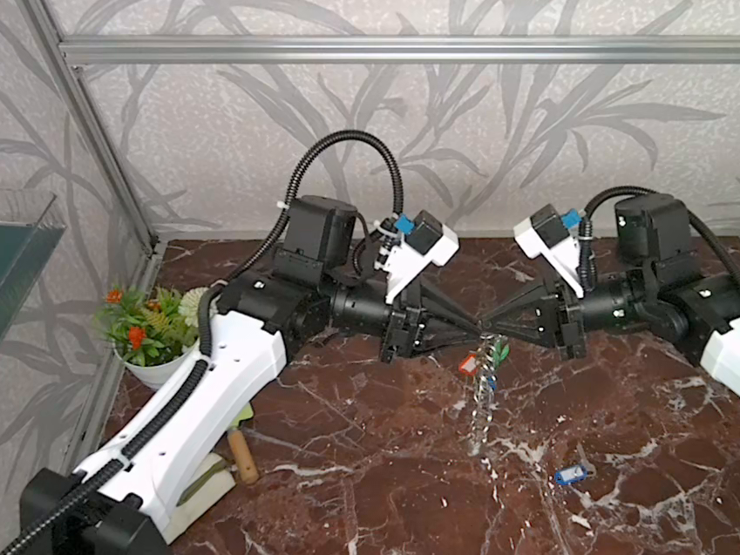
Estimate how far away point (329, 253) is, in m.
0.629
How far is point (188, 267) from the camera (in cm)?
120.0
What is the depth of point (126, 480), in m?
0.443
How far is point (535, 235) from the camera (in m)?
0.627
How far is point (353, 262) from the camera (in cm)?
66.3
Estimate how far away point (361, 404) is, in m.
1.008
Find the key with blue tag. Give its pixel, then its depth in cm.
(577, 473), 92.7 cm
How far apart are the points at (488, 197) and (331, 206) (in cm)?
65.1
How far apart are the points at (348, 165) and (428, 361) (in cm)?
38.9
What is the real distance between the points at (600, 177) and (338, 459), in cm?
69.2
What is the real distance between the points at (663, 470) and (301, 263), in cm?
64.0
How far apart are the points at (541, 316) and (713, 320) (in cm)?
17.2
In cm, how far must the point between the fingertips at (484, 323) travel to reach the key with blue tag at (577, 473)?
36.2
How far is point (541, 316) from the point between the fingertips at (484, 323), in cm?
6.3
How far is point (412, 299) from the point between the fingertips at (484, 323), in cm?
9.3
